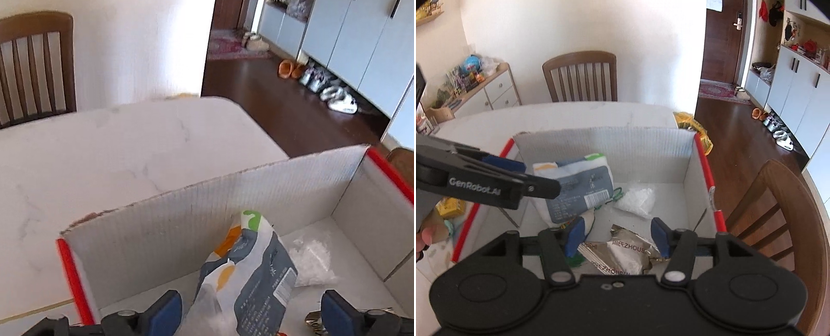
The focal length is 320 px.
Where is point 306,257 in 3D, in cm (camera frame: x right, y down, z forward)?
(9.0, 8.0, 27.7)

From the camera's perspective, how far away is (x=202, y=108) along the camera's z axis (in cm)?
50.4

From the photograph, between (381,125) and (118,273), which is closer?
(118,273)

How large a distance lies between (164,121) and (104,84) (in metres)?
0.803

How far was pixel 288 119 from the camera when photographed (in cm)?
193.5

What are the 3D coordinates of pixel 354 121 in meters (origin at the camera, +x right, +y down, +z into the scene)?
(0.982, -0.348, 2.032)

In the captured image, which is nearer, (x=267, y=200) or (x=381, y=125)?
(x=267, y=200)

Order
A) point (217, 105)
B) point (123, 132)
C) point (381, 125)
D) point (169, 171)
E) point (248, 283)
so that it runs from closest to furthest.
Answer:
1. point (248, 283)
2. point (169, 171)
3. point (123, 132)
4. point (217, 105)
5. point (381, 125)

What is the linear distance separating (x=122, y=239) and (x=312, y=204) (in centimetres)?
19.2

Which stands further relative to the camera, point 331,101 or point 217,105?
point 331,101

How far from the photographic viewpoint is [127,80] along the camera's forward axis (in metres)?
1.189

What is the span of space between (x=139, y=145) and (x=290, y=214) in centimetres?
21.8

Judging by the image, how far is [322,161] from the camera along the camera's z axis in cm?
26.8

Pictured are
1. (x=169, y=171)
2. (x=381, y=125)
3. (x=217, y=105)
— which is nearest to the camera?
(x=169, y=171)

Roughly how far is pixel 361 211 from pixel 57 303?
30.5 cm

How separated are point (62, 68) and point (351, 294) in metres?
1.007

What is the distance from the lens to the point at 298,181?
0.904ft

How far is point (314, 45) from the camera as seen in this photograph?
2.233 m

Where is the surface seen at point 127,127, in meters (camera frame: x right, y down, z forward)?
(-0.112, -0.059, 0.448)

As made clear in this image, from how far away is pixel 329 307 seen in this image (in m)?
0.111

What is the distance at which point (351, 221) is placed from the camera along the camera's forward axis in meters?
0.308

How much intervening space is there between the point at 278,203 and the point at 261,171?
0.180ft

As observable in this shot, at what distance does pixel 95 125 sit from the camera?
1.464 feet
